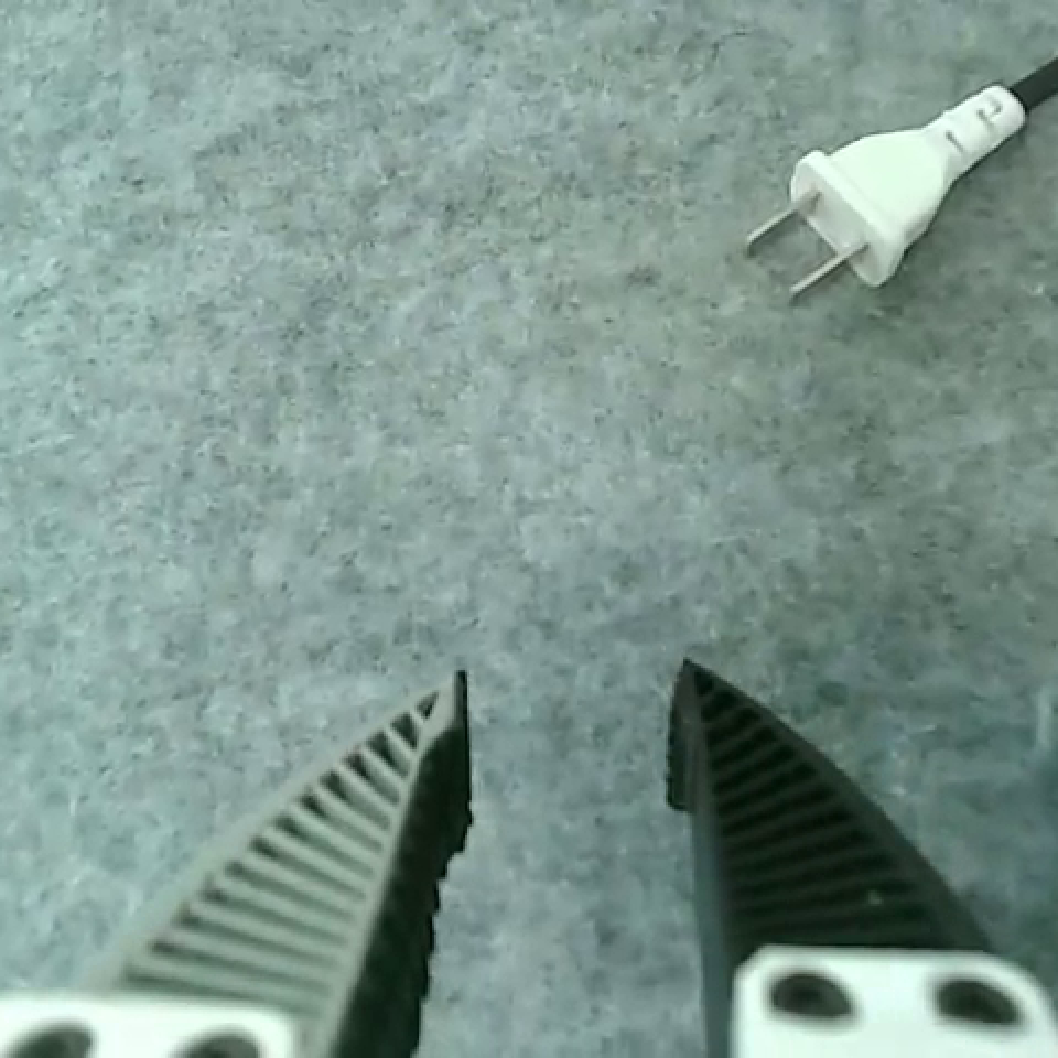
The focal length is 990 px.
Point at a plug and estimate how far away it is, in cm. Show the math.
Location: (869, 197)
Edges: (844, 145), (931, 220)
Size in the image = sqrt((931 - 844)^2 + (220 - 145)^2) = 115 px
True size ≈ 1.9 cm
Distance from the camera = focal length * true size / size in the image = 990 * 1.9 / 115 = 16.4 cm
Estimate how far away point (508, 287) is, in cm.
18.1
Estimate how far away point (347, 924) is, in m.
0.085
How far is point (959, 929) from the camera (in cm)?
8.2
